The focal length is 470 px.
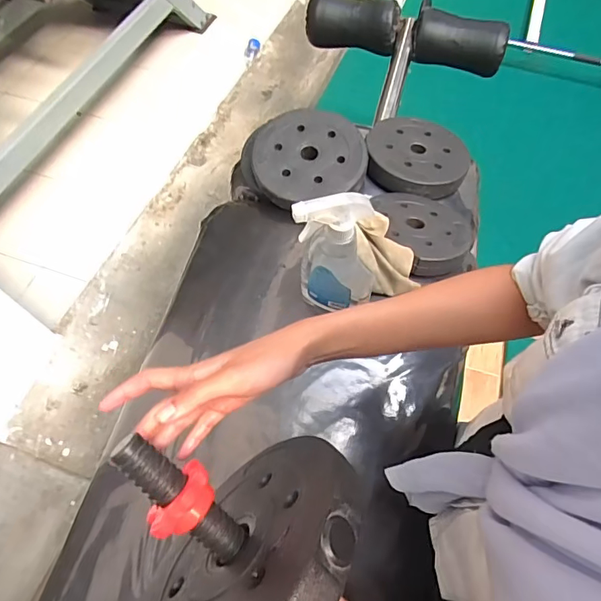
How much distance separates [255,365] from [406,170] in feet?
1.900

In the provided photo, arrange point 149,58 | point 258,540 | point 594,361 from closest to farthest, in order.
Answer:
point 594,361
point 258,540
point 149,58

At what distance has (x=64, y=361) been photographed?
129.0 cm

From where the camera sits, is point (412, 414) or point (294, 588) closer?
point (294, 588)

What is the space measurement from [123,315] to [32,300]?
0.697 m

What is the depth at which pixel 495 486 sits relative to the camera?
272mm

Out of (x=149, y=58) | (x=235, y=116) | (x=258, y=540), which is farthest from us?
(x=149, y=58)

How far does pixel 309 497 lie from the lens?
0.307 m

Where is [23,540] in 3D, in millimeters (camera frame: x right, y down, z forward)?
(-635, 553, 1133)

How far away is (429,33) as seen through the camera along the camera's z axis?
110.8 cm

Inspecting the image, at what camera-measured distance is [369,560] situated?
1.862ft

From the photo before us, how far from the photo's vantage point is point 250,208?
775mm

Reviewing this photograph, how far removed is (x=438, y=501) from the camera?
0.441 metres

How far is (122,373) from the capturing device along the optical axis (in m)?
1.285

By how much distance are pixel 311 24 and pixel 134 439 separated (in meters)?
1.165

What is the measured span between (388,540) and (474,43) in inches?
43.91

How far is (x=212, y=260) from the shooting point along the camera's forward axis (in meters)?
0.732

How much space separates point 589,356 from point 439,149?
71.6cm

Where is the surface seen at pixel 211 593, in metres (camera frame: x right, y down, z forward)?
(-0.055, 0.184, 0.302)

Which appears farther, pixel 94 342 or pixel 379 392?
pixel 94 342

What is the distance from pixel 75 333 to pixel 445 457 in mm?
1176

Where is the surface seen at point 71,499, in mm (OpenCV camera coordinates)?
(-544, 473, 1161)

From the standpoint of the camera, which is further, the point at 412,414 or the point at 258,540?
the point at 412,414
